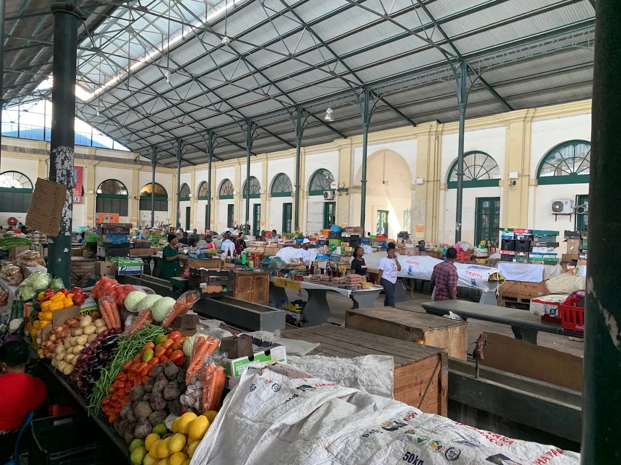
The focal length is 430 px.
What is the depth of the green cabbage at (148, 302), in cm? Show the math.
Opposite edges: (138, 312), (157, 294)
Real span ≈ 21.3 cm
Span in the image = √((157 − 138)² + (312 − 294)²) = 26 px
Distance from the camera = focal length × real span ÷ span in the image = 430 × 21.3 ÷ 26 = 352.3 cm
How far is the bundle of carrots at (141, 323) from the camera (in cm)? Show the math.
Opposite edges: (128, 332), (153, 318)
Real span ≈ 21.9 cm
Span in the image = √((153 − 128)² + (332 − 318)²) = 29 px
Distance from the camera = focal length × real span ÷ span in the image = 430 × 21.9 ÷ 29 = 324.7 cm
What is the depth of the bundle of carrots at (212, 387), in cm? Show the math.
Opposite edges: (213, 363), (213, 410)
Real span ≈ 24.6 cm
Span in the image = 410 − 363 = 47 px
Distance from the camera = focal length × real span ÷ span in the image = 430 × 24.6 ÷ 47 = 225.1 cm
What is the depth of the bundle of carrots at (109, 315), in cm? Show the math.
Opposite edges: (106, 296), (114, 328)
Real span ≈ 28.8 cm
Span in the image = √((114 − 106)² + (328 − 296)²) = 33 px
Distance from the camera = focal length × real span ÷ span in the image = 430 × 28.8 ÷ 33 = 375.3 cm
